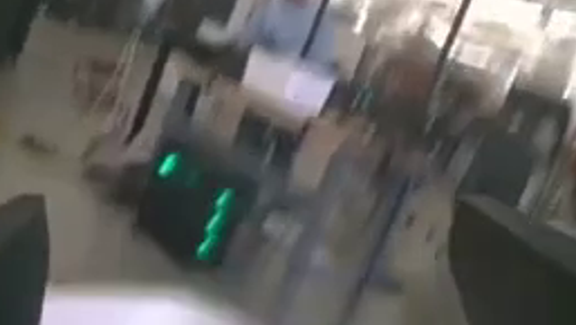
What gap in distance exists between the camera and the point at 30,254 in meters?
0.093

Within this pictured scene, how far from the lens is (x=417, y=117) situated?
373.9 centimetres

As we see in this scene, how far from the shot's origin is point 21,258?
9.0 cm

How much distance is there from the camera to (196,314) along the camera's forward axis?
256 millimetres

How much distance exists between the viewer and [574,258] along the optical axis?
0.292ft

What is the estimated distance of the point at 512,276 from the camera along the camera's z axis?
95mm
